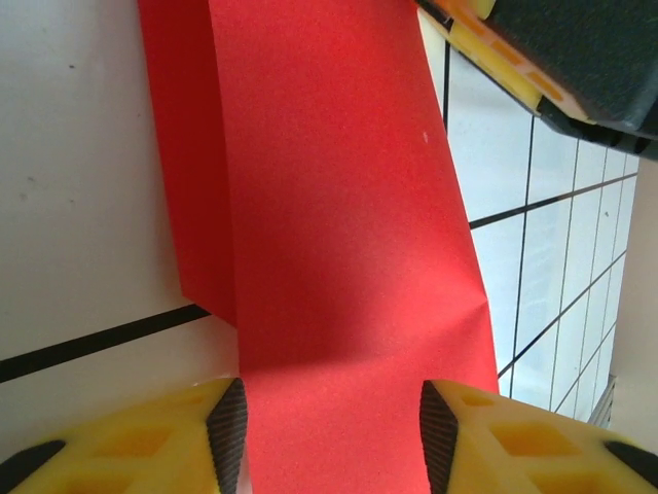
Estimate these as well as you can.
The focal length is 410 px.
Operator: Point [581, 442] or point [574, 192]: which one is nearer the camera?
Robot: Looks like point [581, 442].
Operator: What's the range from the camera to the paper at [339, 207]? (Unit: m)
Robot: I'd estimate 0.119 metres.
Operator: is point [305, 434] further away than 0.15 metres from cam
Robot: No.
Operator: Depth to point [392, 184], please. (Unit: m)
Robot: Depth: 0.135 metres.
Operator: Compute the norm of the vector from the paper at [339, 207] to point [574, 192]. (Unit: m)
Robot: I'd say 0.271 metres.
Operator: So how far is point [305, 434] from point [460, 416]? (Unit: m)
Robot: My estimate is 0.058 metres.
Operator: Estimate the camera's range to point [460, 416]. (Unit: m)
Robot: I'd say 0.071 metres.
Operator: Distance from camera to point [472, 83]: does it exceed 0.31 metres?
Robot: No.
